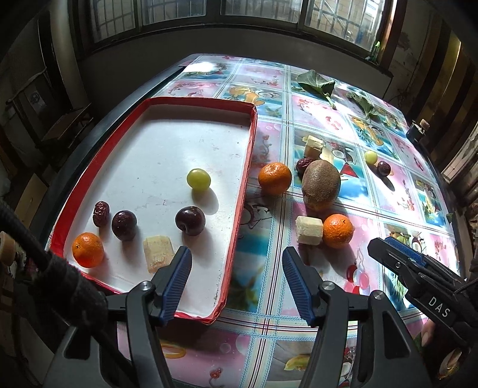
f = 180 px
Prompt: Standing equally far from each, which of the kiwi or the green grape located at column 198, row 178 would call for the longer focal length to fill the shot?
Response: the green grape

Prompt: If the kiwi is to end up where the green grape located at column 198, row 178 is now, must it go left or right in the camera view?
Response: left

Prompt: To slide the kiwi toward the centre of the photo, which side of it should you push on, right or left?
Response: right

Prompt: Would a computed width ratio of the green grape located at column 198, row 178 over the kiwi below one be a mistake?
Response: no

